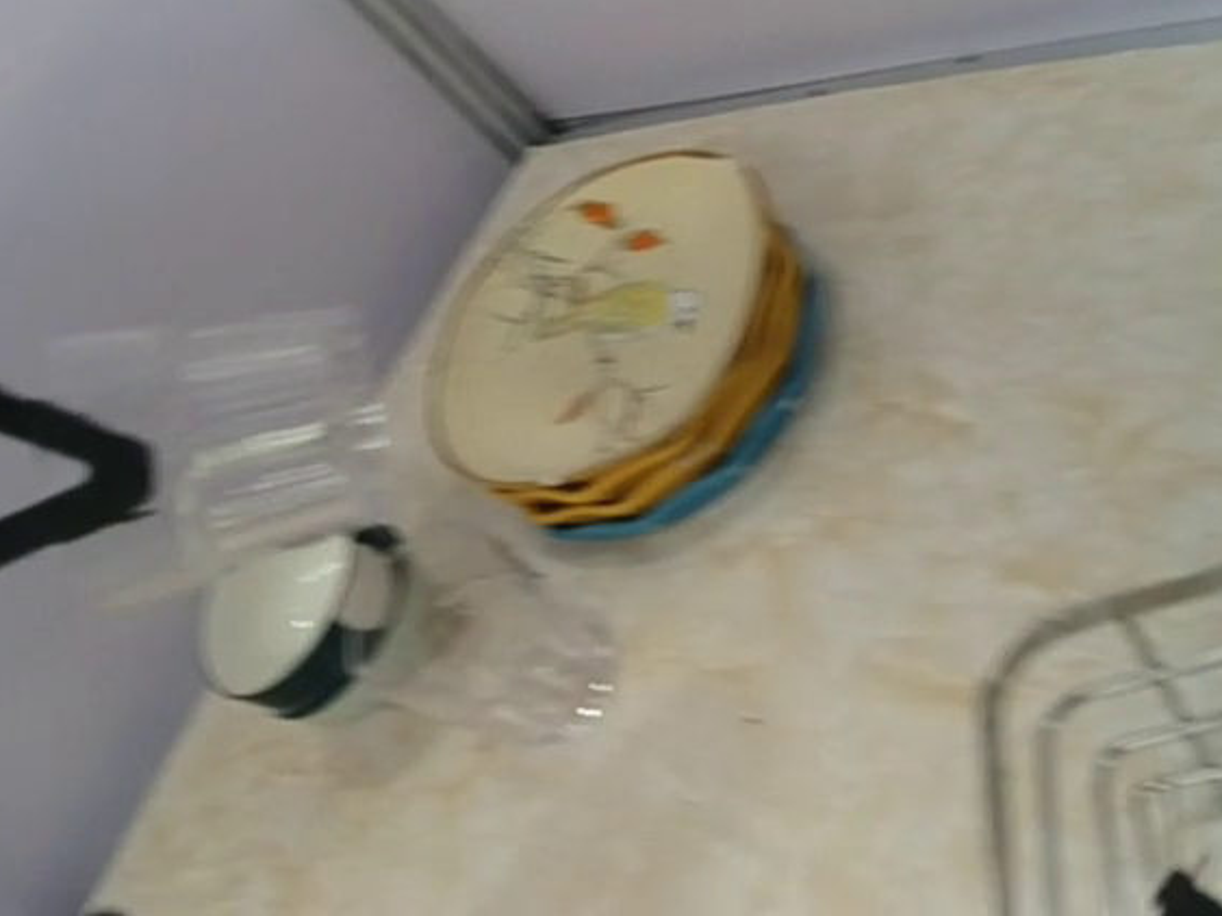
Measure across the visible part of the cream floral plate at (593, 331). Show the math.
True span ≈ 19.7 cm
Edge pixels: (467, 474), (740, 168)
Span in pixels = √((740 − 467)² + (474 − 168)²) = 410 px
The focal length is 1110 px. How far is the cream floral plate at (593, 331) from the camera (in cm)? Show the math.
Distance from the camera = focal length × true span / span in pixels = 1110 × 19.7 / 410 = 53.3 cm
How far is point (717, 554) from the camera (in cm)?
48.8
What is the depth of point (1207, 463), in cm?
36.3
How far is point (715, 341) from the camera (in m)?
0.487
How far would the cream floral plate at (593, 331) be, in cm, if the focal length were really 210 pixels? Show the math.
Distance from the camera = focal length × true span / span in pixels = 210 × 19.7 / 410 = 10.1 cm
